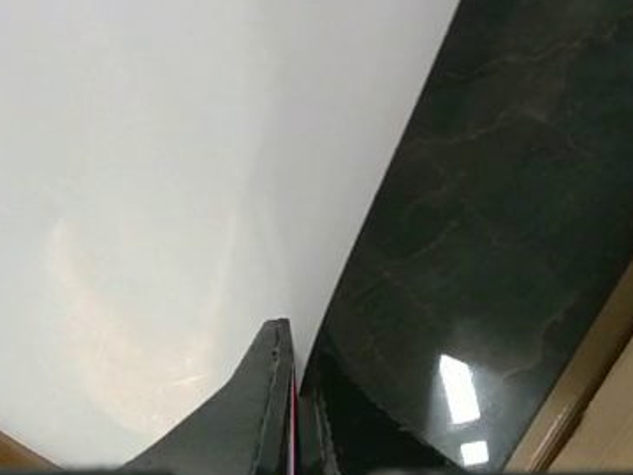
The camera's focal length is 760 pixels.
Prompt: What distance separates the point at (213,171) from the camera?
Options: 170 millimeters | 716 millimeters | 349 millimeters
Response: 170 millimeters

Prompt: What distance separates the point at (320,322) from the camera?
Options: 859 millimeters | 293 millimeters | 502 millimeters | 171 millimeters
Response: 171 millimeters

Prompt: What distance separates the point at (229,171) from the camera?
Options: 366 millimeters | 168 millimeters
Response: 168 millimeters

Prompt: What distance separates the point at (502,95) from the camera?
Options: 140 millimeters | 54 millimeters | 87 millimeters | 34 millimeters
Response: 140 millimeters

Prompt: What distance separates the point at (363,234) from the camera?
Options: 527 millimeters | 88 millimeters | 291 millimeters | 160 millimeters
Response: 160 millimeters

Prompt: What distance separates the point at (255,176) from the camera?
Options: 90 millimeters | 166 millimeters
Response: 166 millimeters

